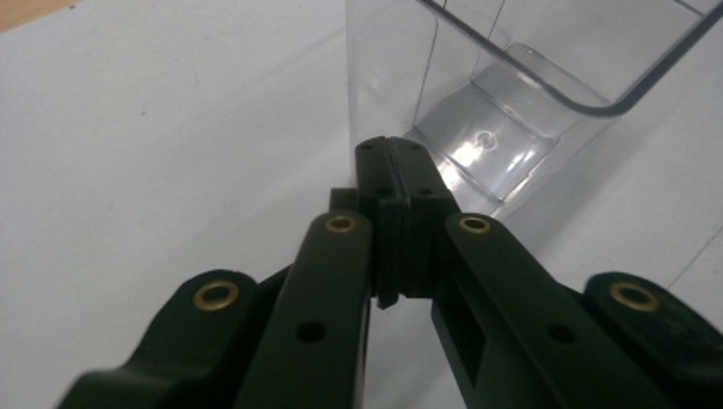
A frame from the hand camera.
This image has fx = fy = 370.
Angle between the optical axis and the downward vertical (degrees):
24 deg
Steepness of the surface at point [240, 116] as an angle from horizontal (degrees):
0 deg
